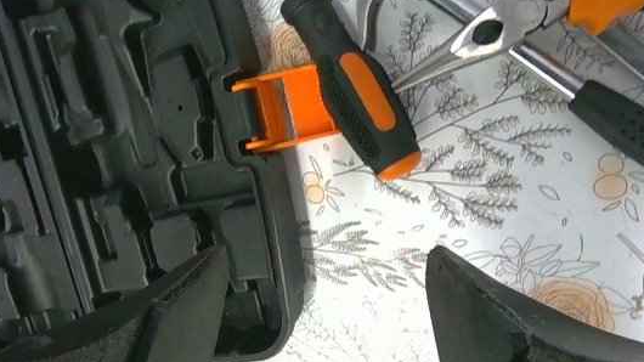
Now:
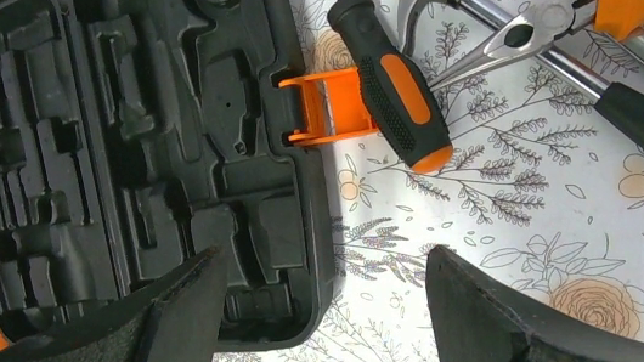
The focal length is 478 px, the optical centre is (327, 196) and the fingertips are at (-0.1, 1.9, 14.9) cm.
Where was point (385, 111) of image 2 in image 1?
[347, 116]
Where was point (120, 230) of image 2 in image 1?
[77, 241]
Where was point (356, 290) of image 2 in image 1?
[328, 295]
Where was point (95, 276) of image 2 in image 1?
[57, 287]
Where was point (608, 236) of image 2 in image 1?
[582, 238]
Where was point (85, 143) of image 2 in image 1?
[30, 151]
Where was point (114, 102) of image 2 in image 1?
[57, 106]
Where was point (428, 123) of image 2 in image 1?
[393, 129]
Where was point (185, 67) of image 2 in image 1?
[131, 66]
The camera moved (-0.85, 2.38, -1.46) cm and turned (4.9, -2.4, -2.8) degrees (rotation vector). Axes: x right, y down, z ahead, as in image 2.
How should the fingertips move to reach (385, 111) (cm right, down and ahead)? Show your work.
In image 1: (347, 116)
Lens distortion: small
Without the rotation = (347, 116) rotated by (-4.9, 2.4, 2.8) degrees = (370, 159)
Disparity in y = 159 − 111 = 48 px
Pixels from centre = 159 − 196 = -37 px
Depth = (focal length × move down − pixels from centre × move ahead) / disparity = (478 × 2.38 − (-37) × (-1.46)) / 48 = (1137.64 − 54.02) / 48 = 1083.62 / 48 = 22.6 cm
Right of the camera = (x − centre x) × depth / focal length = (385 − 327) × 22.6 / 478 = 2.7 cm
Down from the camera = (y − centre y) × depth / focal length = (111 − 196) × 22.6 / 478 = -4.0 cm
From the fingertips = (right, down, depth) − fingertips = (2.7, -4.0, 22.6) − (-0.1, 1.9, 14.9) = (2.8, -5.9, 7.7) cm
Between the fingers? no
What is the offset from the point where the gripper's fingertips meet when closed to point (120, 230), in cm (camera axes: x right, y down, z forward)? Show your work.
In image 1: (77, 241)
Lens distortion: small
Without the rotation = (77, 241) rotated by (-4.9, 2.4, 2.8) degrees = (97, 270)
Disparity in y = 270 − 230 = 40 px
Pixels from centre = 270 − 196 = 74 px
Depth = (focal length × move down − pixels from centre × move ahead) / disparity = (478 × 2.38 − 74 × (-1.46)) / 40 = (1137.64 − (-108.04)) / 40 = 1245.68 / 40 = 31.1 cm
Right of the camera = (x − centre x) × depth / focal length = (120 − 327) × 31.1 / 478 = -13.5 cm
Down from the camera = (y − centre y) × depth / focal length = (230 − 196) × 31.1 / 478 = 2.2 cm
From the fingertips = (right, down, depth) − fingertips = (-13.5, 2.2, 31.1) − (-0.1, 1.9, 14.9) = (-13.4, 0.3, 16.2) cm
Between the fingers? no
